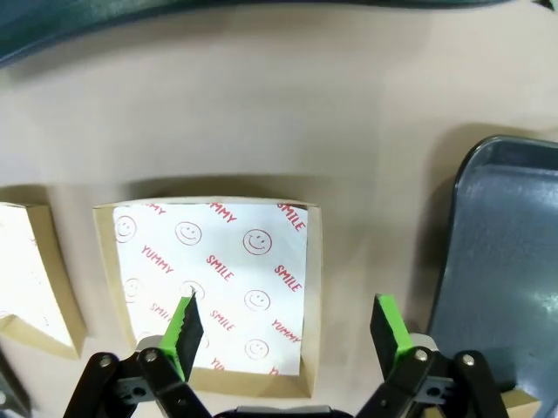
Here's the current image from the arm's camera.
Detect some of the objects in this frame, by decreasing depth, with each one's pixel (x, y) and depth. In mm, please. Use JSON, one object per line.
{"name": "cardboard box", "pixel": [38, 308], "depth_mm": 240}
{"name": "white printed paper", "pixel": [26, 293], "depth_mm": 236}
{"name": "cardboard box", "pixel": [223, 381], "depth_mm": 221}
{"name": "white printed paper", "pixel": [245, 264], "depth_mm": 202}
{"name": "black plastic tray", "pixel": [497, 296], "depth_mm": 190}

